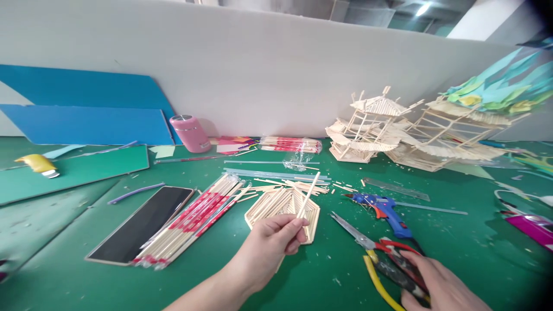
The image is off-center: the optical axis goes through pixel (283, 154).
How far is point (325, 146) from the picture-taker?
527 millimetres

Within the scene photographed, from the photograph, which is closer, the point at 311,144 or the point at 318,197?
the point at 318,197

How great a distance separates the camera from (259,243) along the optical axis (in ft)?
0.515

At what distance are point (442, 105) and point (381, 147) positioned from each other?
209 mm

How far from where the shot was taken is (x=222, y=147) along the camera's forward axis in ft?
1.528

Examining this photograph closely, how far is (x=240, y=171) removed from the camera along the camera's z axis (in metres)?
0.383

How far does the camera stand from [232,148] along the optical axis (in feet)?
1.527

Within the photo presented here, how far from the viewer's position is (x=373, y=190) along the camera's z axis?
37.4 centimetres

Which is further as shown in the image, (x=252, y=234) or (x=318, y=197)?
(x=318, y=197)

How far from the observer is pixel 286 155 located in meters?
0.447

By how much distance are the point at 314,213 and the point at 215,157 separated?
1.145 feet

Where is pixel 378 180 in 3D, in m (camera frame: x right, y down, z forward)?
(0.285, 0.103, 0.408)

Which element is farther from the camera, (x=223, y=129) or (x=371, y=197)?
(x=223, y=129)

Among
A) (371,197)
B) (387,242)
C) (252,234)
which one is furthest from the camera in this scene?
(371,197)

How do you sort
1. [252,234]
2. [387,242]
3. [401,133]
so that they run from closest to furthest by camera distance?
[252,234] < [387,242] < [401,133]

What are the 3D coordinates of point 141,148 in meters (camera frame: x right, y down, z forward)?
(-0.461, -0.027, 0.437)

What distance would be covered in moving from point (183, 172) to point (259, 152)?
22.5 centimetres

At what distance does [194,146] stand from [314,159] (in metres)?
0.386

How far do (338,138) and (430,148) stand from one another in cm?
25.2

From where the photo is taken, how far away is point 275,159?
43.7 centimetres

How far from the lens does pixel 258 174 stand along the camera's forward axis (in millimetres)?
384

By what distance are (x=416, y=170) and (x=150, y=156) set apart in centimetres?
86.5

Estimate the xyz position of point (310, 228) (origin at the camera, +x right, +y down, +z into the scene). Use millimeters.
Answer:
(53, 192, 267)
